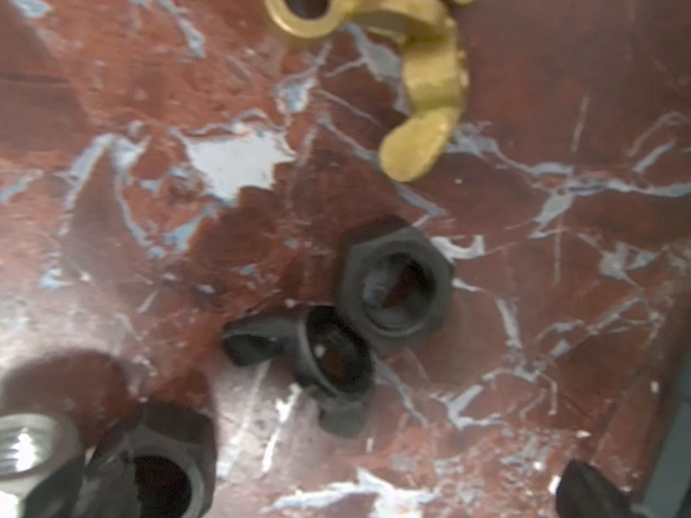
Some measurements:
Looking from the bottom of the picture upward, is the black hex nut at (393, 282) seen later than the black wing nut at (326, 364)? yes
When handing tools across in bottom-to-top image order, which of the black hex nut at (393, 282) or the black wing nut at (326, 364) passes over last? the black hex nut
